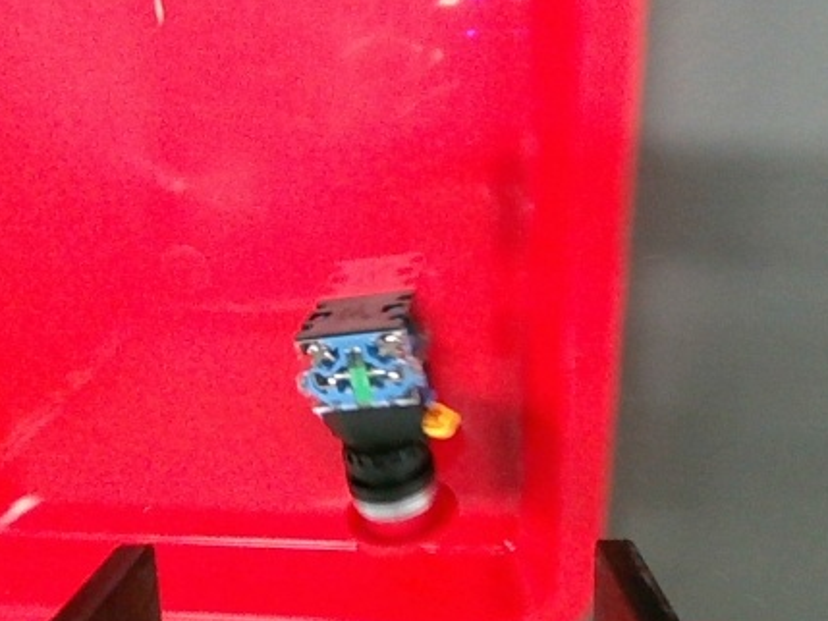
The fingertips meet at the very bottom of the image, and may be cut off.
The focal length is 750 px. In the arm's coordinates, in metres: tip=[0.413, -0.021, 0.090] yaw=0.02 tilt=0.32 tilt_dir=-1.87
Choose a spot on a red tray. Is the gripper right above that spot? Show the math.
Red tray: at (132, 83)
Going straight down, the gripper lands at: (415, 423)
Offset right in the picture ≈ -0.082 m
Offset up in the picture ≈ 0.100 m
Picture right, in the arm's axes = (cos(yaw), sin(yaw)) = (cos(0.02), sin(0.02)) = (1.000, 0.020)
Picture up, in the arm's axes = (-sin(yaw), cos(yaw)) = (-0.020, 1.000)
Move = offset right · picture right + offset up · picture up = -0.082 · (1.000, 0.020) + 0.100 · (-0.020, 1.000) = (-0.084, 0.098) m
Goal = tip + move = (0.413, -0.021) + (-0.084, 0.098) = (0.329, 0.077) m
Distance to move = √((-0.084)² + 0.098²) = 0.129 m
Lined up (within 0.02 m)? 0.129 ≥ 0.02, so no
